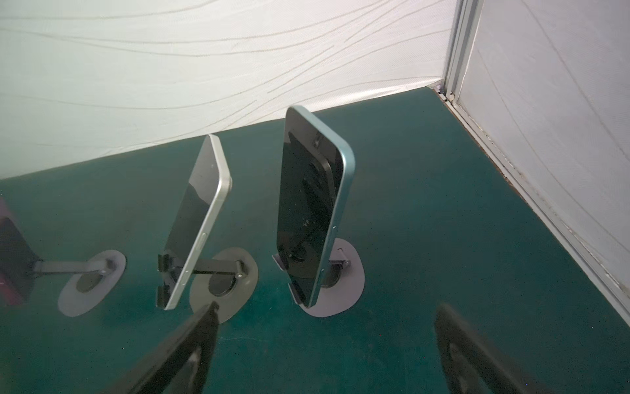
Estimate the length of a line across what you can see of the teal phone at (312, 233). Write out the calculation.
True size ~ 15.2 cm
Endpoints: (306, 307), (322, 121)
Size in pixels = sqrt((322 - 306)**2 + (307 - 121)**2) = 187 px
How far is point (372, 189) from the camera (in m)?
0.336
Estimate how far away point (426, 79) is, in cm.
47.8
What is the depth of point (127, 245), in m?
0.345
